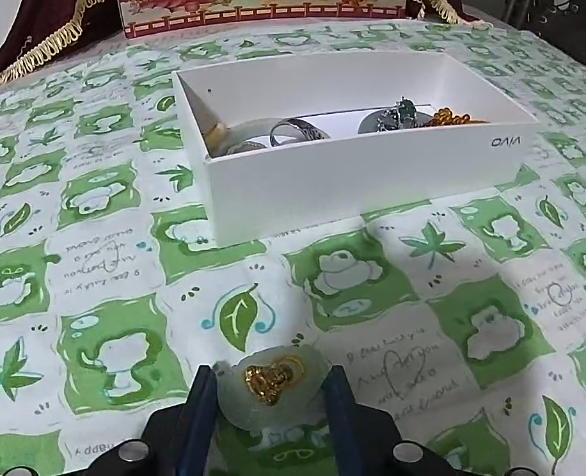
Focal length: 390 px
How far is it from the spot at x=163, y=279 over to the spot at x=465, y=281, in centimetres? No need to be exact.
13
Quick one: depth of the spot at x=139, y=279, in centimetres? No need to be exact.
15
Compare the depth of the spot at x=210, y=469 and the spot at x=163, y=279. Which is farther?
spot at x=163, y=279
